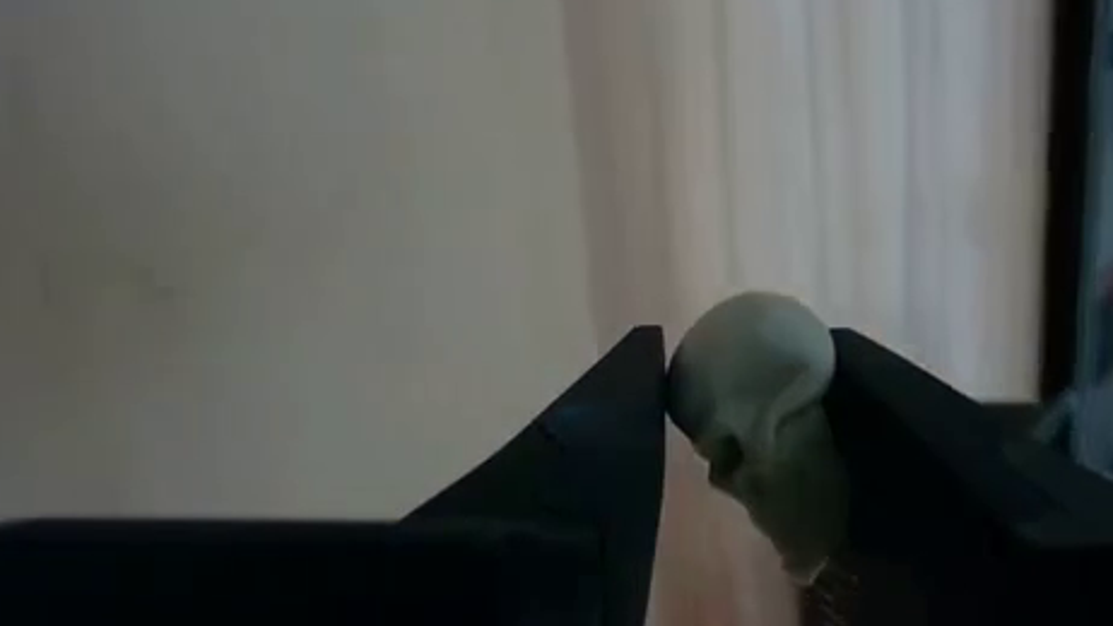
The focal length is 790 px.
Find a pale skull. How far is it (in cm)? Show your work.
Location: (752, 384)
Edge pixels: (745, 292), (766, 534)
Apparent size = sqrt((766 - 745)**2 + (534 - 292)**2) = 243 px
Physical size ~ 2.9 cm
Distance from the camera = focal length * physical size / apparent size = 790 * 2.9 / 243 = 9.4 cm
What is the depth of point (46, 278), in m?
0.11
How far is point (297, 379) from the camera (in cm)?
14.1
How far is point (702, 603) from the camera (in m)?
0.23
